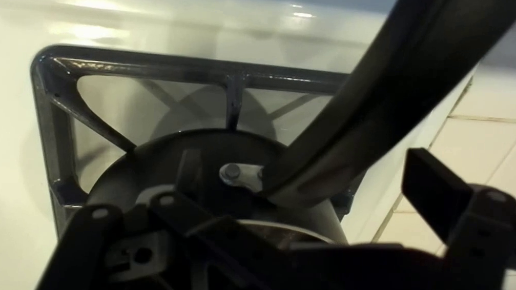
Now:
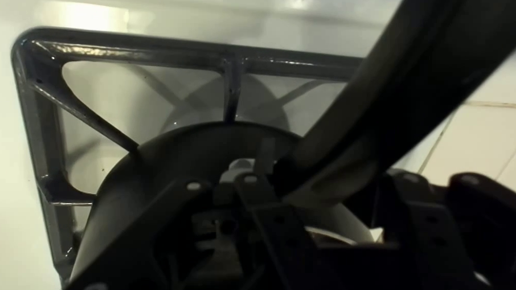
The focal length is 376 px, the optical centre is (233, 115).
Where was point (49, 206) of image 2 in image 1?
[61, 209]
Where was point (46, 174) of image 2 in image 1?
[58, 179]
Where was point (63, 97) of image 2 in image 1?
[77, 109]
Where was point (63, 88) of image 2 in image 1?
[78, 101]
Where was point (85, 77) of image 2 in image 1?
[97, 87]
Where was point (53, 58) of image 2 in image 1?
[68, 72]
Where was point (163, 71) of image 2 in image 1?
[170, 85]
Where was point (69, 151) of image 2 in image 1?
[80, 157]
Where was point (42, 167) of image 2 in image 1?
[54, 171]
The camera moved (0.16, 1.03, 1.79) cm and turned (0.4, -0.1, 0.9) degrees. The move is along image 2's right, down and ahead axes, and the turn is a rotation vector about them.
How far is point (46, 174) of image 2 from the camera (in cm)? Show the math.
Match in image 1: (58, 179)
Lens distortion: small
With the camera's turn undone = (58, 179) rotated by (-0.4, 0.1, -0.9) degrees = (60, 184)
Shift in x = 60 - 46 = 14 px
Pixels from centre = 60 - 233 = -173 px
Depth = (focal length * move right - pixels from centre * move ahead) / shift = (376 * 0.16 - (-173) * 1.79) / 14 = (60.16 - (-309.67)) / 14 = 369.83 / 14 = 26.4 cm
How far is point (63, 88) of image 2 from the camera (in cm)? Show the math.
Match in image 1: (78, 101)
Lens distortion: small
With the camera's turn undone = (78, 101) rotated by (-0.4, 0.1, -0.9) degrees = (79, 106)
Shift in y = 106 - 88 = 18 px
Pixels from centre = 106 - 115 = -9 px
Depth = (focal length * move down - pixels from centre * move ahead) / shift = (376 * 1.03 - (-9) * 1.79) / 18 = (387.28 - (-16.11)) / 18 = 403.39 / 18 = 22.4 cm
